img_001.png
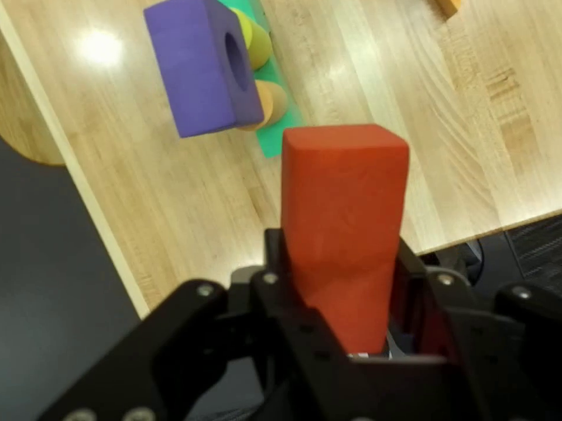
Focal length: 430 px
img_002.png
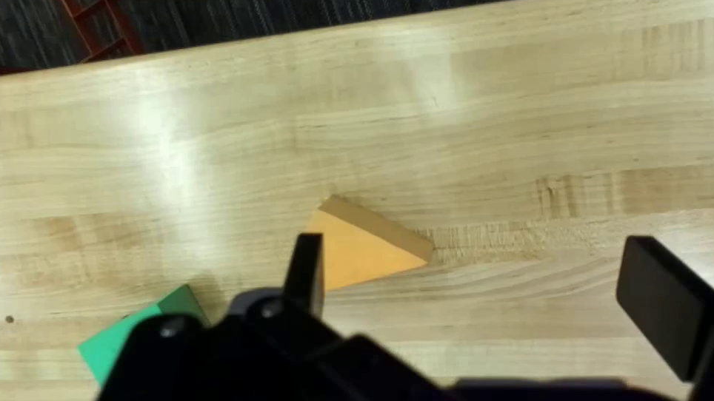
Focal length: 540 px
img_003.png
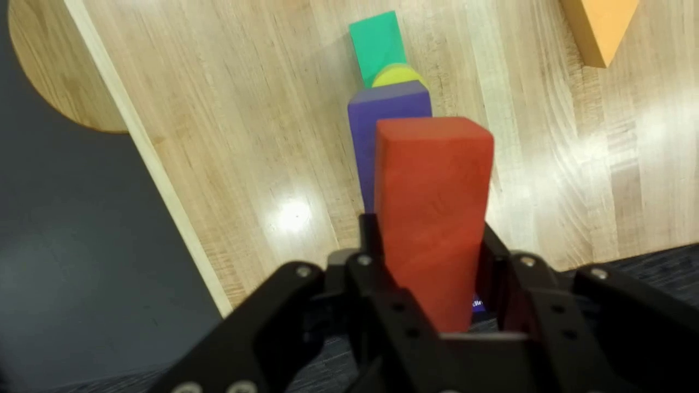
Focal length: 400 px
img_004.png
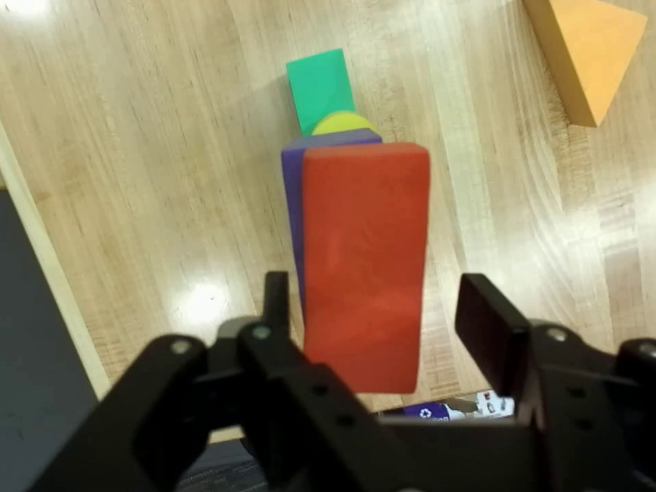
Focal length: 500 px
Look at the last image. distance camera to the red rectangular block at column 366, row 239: 14.6 cm.
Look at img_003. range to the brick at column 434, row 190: 13.2 cm.
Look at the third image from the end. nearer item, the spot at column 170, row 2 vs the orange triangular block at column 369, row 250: The orange triangular block at column 369, row 250.
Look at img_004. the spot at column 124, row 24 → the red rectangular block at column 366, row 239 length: 33.5 cm.
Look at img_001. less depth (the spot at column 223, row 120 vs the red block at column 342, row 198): The red block at column 342, row 198.
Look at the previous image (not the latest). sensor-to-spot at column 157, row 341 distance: 186.4 cm.
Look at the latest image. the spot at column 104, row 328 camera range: 44.9 cm.
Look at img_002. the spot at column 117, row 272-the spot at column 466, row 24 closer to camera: The spot at column 466, row 24.
